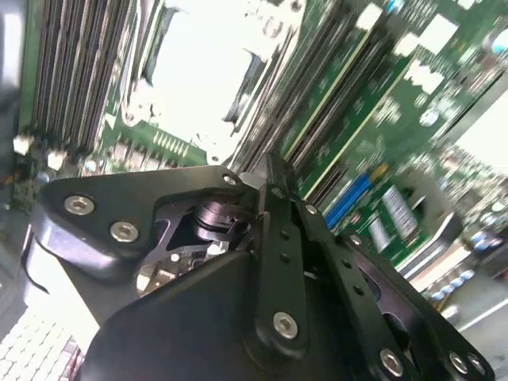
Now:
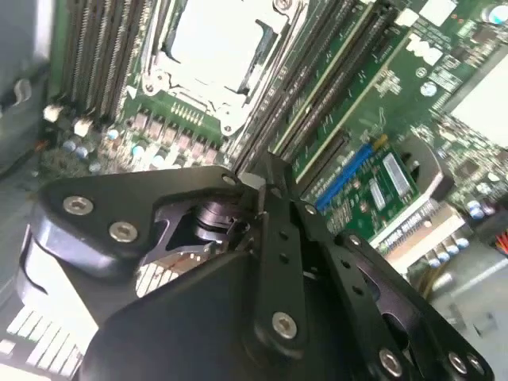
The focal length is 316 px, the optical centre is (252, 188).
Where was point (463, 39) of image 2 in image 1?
[464, 64]
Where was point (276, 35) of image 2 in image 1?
[265, 62]
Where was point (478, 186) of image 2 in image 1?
[482, 218]
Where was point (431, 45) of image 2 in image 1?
[432, 70]
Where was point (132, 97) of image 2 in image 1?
[111, 126]
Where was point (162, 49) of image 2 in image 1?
[142, 76]
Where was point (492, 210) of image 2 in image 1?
[497, 241]
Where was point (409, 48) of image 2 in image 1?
[407, 76]
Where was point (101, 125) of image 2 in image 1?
[76, 156]
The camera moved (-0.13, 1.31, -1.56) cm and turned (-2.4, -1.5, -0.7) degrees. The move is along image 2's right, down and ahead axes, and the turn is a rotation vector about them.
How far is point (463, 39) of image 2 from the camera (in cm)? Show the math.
Same point in image 1: (464, 64)
Lens distortion: small
Without the rotation = (464, 64) rotated by (2.4, 1.5, 0.7) degrees = (482, 49)
Disparity in x = 482 - 463 = 19 px
Pixels from centre = 482 - 252 = 230 px
Depth = (focal length * move right - pixels from centre * move ahead) / disparity = (316 * (-0.13) - 230 * (-1.56)) / 19 = (-41.08 - (-358.8)) / 19 = 317.72 / 19 = 16.7 cm
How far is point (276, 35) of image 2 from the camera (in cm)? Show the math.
Same point in image 1: (265, 62)
Lens distortion: small
Without the rotation = (265, 62) rotated by (2.4, 1.5, 0.7) degrees = (275, 46)
Disparity in y = 46 - 35 = 11 px
Pixels from centre = 46 - 188 = -142 px
Depth = (focal length * move down - pixels from centre * move ahead) / disparity = (316 * 1.31 - (-142) * (-1.56)) / 11 = (413.96 - 221.52) / 11 = 192.44 / 11 = 17.5 cm
